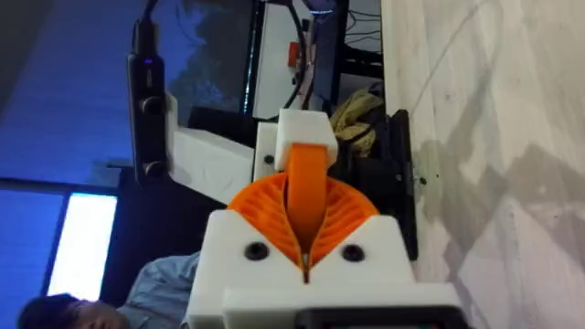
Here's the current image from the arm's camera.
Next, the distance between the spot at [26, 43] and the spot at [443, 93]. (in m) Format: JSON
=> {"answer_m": 2.76}
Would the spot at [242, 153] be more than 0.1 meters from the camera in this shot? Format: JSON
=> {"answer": true}
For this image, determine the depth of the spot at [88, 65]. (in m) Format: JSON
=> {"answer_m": 2.24}
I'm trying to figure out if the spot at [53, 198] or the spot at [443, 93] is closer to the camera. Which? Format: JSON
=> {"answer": "spot at [443, 93]"}
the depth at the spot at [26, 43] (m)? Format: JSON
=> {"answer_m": 2.20}
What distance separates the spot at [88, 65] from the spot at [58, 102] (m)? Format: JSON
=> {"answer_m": 0.31}
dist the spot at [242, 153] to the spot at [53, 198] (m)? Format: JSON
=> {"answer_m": 2.27}
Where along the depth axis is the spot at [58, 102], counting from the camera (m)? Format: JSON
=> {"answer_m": 2.16}
